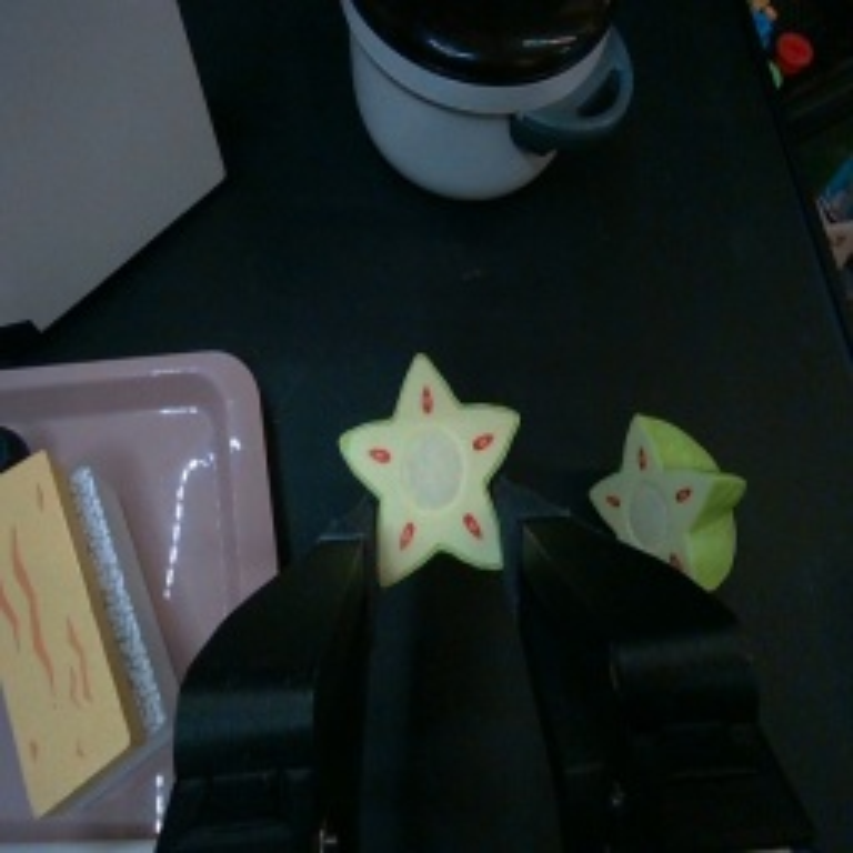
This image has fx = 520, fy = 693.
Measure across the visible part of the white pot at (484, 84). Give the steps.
Real span: about 11.6 cm
Edges: (358, 99), (628, 99)
Span in pixels = 628 - 358 = 270 px
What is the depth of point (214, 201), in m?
0.241
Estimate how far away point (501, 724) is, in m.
0.178
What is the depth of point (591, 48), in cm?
20.2
